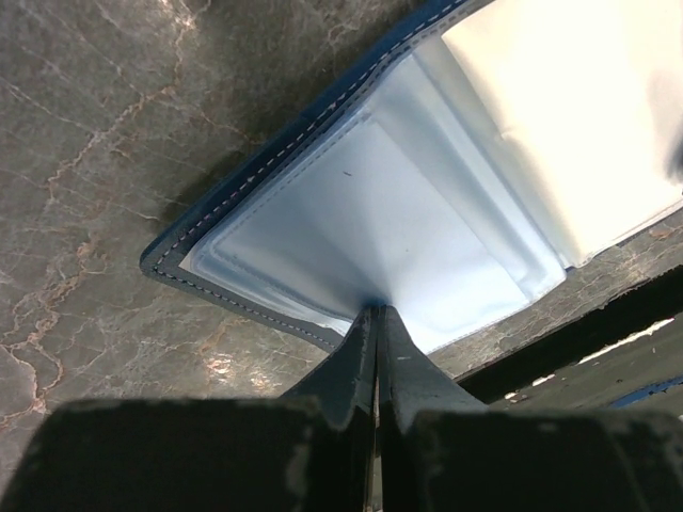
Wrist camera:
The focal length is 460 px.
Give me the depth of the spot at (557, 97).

The depth of the spot at (557, 97) is 10.7 cm.

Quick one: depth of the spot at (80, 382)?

Along the camera's viewing axis, the spot at (80, 382) is 16.7 cm out.

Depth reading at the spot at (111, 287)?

The distance between the camera and the spot at (111, 287) comes out to 13.8 cm.

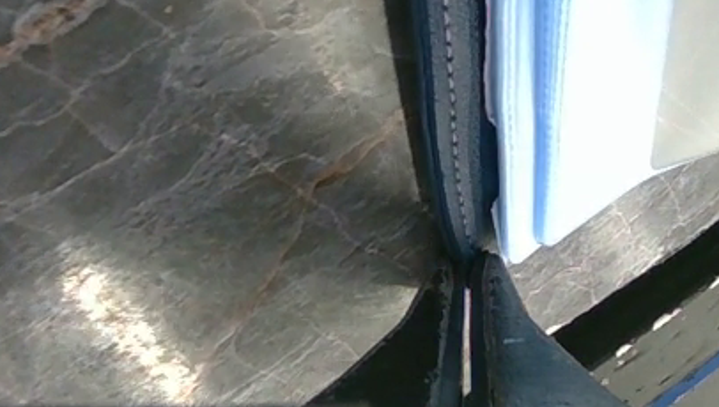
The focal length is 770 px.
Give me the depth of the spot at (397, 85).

The depth of the spot at (397, 85) is 11.4 cm.

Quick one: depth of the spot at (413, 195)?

Along the camera's viewing axis, the spot at (413, 195) is 13.2 cm out.

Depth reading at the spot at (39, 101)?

The distance between the camera and the spot at (39, 101) comes out to 9.1 cm.

